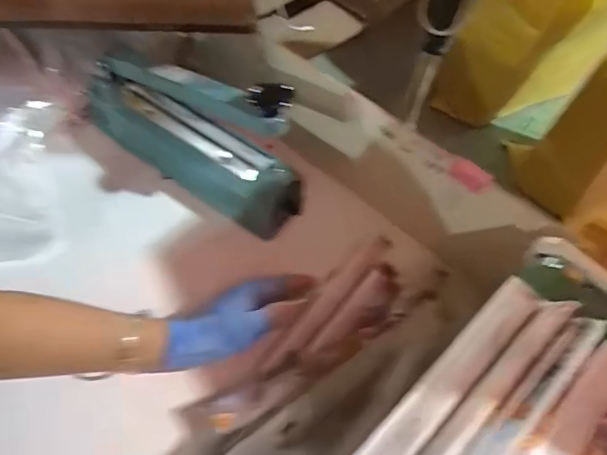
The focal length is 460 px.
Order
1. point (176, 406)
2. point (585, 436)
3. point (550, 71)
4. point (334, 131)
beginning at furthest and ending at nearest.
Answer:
point (550, 71), point (334, 131), point (176, 406), point (585, 436)

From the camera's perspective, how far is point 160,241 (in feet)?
1.89

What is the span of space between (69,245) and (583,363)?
54.0 cm

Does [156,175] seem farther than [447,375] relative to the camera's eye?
Yes

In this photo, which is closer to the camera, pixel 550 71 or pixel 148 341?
pixel 148 341

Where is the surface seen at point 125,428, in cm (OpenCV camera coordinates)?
(-18.1, 20.4, 45.8)

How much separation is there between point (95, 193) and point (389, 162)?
0.38 m

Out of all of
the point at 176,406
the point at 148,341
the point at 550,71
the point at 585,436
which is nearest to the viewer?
the point at 585,436

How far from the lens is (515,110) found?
1.43m

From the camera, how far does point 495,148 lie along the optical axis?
1388mm

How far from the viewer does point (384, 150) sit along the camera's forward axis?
0.55 meters

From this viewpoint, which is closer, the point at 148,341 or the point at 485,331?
the point at 485,331

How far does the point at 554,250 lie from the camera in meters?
0.43

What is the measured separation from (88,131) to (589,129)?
40.87 inches

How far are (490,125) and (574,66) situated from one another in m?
0.28

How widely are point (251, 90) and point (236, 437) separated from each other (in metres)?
0.33

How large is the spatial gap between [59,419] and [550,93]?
1.44m

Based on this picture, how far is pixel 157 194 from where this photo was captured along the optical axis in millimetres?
595

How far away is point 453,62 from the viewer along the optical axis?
1344 millimetres

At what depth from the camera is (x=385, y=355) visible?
0.47 meters

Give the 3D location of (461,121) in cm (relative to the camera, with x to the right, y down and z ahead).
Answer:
(51.1, -34.4, 150.6)

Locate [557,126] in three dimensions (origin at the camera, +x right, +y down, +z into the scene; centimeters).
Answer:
(61.1, -24.3, 112.8)

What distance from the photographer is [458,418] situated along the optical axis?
1.052 feet
